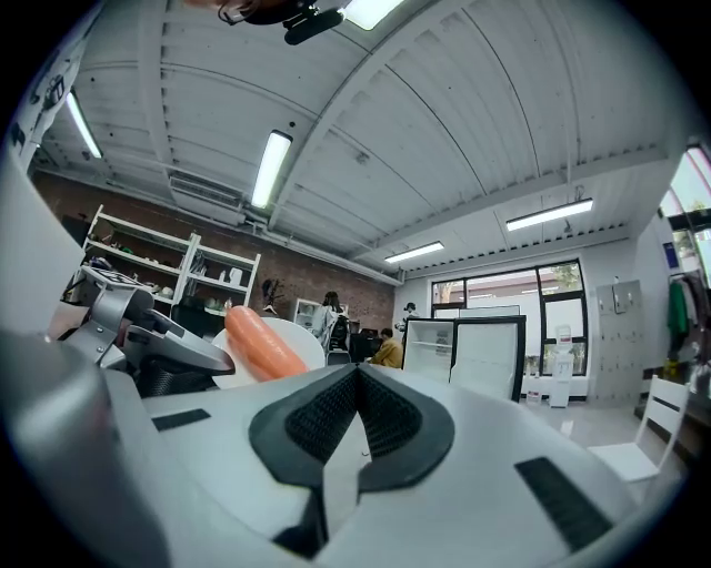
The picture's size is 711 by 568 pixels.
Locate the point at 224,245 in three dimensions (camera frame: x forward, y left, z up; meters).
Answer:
(2.595, 2.480, 0.681)

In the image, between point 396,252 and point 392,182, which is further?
point 396,252

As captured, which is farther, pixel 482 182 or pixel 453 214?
pixel 453 214

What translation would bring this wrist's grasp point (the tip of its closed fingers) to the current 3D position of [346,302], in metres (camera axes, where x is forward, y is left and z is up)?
(3.947, 0.293, -0.440)

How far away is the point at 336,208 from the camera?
255.0 cm

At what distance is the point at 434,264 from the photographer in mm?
4130

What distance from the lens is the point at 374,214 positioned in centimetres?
260.1

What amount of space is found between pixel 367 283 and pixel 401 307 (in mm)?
1324

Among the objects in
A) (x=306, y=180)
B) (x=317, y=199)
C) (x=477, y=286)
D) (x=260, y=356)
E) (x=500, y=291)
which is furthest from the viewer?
(x=477, y=286)

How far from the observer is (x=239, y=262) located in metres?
2.363

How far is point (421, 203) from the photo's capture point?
2183 mm

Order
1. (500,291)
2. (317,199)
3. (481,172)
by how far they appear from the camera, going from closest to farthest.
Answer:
(481,172), (317,199), (500,291)

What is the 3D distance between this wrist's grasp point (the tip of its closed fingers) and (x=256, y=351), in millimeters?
115

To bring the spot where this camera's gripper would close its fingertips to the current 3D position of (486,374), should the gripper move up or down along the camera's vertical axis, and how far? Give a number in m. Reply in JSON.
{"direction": "down", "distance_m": 0.410}

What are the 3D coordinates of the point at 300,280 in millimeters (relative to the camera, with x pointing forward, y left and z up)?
(3446, 1230, 45)

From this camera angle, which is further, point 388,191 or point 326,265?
point 326,265

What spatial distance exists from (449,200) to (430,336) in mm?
1862

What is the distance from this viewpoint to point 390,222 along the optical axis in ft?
9.012

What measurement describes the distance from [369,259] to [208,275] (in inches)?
140.15

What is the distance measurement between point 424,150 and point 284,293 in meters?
3.244

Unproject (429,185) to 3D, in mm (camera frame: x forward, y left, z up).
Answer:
(1846, -895, 1218)

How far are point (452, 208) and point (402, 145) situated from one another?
1.199m

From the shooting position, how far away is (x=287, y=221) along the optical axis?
10.053 feet

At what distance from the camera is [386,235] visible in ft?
10.336

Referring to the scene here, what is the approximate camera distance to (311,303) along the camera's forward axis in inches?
119.32

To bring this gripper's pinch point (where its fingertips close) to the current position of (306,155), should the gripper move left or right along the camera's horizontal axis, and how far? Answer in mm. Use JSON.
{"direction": "left", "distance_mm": 531}

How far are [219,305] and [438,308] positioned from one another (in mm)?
4781
